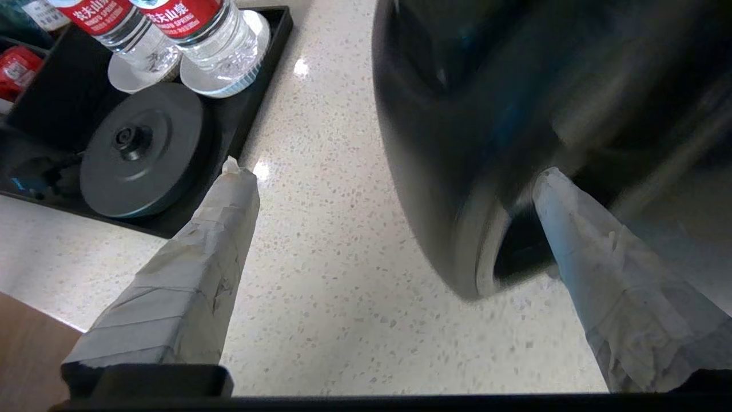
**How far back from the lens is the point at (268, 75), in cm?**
34.4

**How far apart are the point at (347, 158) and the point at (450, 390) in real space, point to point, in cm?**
17.6

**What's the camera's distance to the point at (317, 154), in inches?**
11.8

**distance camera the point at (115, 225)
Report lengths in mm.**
346

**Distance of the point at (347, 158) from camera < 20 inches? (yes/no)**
Yes

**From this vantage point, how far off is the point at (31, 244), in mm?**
374

